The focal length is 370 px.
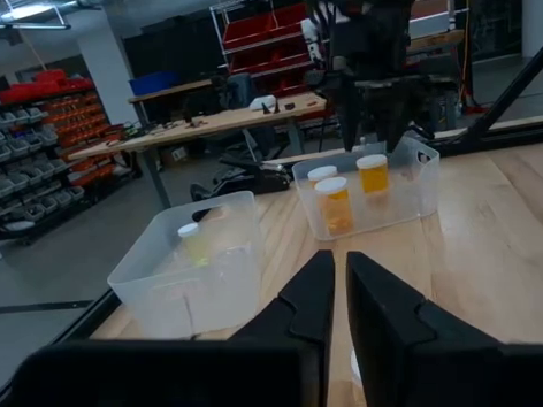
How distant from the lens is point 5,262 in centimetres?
342.7

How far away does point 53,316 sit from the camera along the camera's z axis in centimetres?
234.5

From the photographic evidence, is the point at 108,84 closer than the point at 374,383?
No

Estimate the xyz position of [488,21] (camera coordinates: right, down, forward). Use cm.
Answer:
(280.7, -237.0, 453.1)

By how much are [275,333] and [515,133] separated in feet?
2.531

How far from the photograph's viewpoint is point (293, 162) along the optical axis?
850 mm

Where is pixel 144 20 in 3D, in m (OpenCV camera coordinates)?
(-1.589, -2.316, 4.886)

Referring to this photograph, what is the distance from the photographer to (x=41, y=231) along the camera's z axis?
12.414ft

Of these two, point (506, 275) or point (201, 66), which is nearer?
point (506, 275)

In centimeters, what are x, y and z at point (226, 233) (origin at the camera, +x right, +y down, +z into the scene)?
(-7.3, 5.0, 62.3)

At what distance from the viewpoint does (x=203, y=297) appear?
1.296ft

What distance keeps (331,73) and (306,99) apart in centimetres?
225.4

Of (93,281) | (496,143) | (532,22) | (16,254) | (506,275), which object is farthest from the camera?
(532,22)

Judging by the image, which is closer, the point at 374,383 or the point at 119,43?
the point at 374,383

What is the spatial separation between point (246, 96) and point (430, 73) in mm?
2979

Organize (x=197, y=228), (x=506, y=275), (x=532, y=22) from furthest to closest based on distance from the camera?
1. (x=532, y=22)
2. (x=197, y=228)
3. (x=506, y=275)

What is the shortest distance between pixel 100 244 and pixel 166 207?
2.120ft

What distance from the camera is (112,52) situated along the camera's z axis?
16.904 feet

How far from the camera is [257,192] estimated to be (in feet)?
2.554

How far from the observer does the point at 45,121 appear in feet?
12.982

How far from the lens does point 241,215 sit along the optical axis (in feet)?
1.982

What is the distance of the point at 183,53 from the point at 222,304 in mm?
4866

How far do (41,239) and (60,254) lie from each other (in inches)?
25.10
